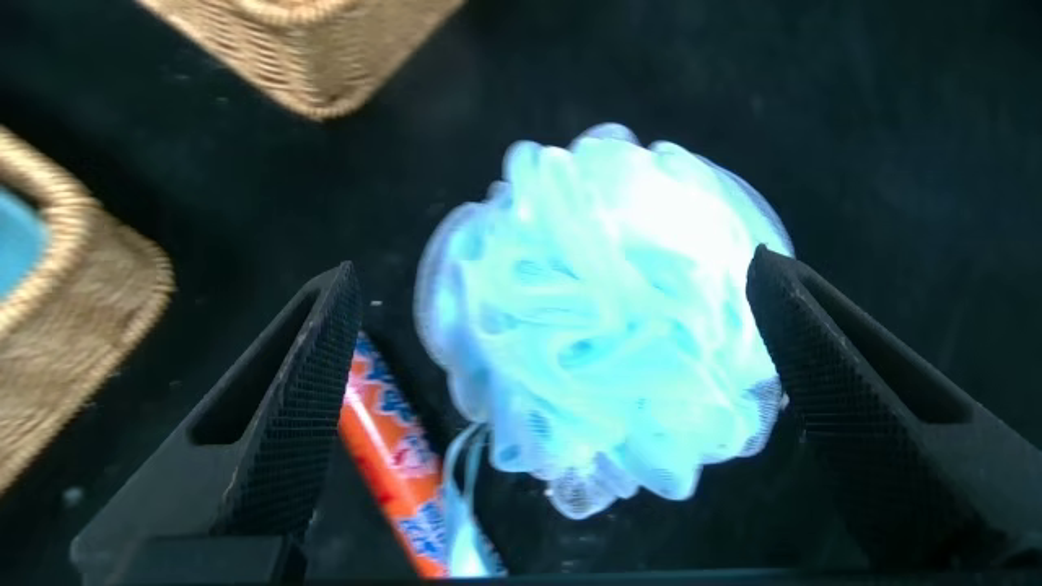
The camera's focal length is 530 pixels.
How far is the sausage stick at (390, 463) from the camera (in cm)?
20.5
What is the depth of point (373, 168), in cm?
26.3
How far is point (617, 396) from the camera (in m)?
0.173
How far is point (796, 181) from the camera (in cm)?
29.8
